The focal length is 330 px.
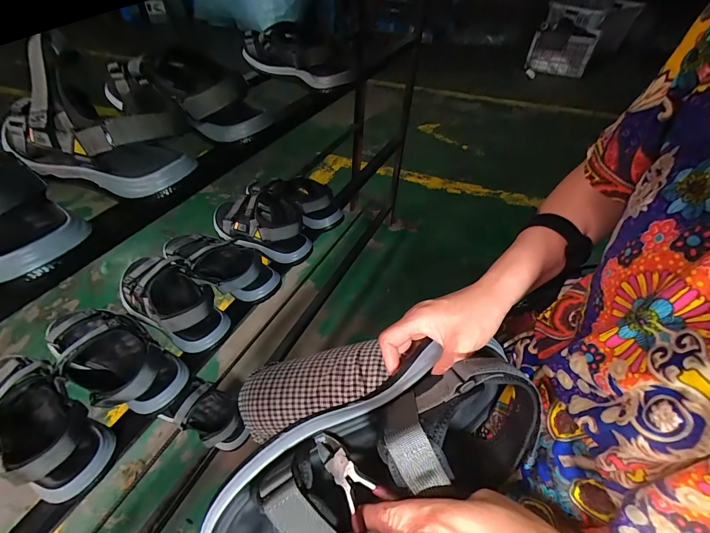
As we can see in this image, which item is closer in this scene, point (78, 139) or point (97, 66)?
point (78, 139)

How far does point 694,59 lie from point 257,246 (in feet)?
2.24

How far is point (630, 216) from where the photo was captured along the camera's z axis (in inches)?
9.37

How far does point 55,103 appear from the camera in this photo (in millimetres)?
353

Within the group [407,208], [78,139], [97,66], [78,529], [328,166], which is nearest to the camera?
[78,139]

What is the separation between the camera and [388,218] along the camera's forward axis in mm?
1497

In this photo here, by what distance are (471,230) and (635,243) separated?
133.2cm

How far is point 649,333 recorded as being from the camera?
0.20 m

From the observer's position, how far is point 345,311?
1133 millimetres

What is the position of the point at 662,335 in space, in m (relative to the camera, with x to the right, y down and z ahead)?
(0.181, 0.041, 0.195)

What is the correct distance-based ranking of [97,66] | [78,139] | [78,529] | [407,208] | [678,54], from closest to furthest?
[678,54] → [78,139] → [97,66] → [78,529] → [407,208]

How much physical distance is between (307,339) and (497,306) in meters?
0.83

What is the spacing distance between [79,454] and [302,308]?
0.73m

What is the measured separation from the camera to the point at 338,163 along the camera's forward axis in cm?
195.4

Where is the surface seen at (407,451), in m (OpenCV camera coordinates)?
(0.034, 0.119, 0.214)

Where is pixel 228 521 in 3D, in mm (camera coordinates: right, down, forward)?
(-92, 185, 241)

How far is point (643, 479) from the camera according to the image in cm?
20.2

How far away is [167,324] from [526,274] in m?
0.52

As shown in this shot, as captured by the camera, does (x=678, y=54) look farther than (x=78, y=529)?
No

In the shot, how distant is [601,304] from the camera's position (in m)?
0.25

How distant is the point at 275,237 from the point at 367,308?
21.66 inches

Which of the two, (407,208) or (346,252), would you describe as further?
(407,208)

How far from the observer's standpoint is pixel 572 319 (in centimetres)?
32.3
